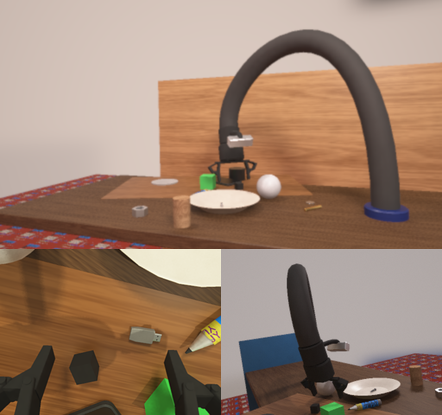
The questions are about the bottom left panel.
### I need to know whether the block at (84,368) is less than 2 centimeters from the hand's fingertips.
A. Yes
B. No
B

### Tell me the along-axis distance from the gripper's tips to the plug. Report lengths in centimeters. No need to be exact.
3 centimeters

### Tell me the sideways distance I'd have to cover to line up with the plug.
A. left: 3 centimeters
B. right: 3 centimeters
B

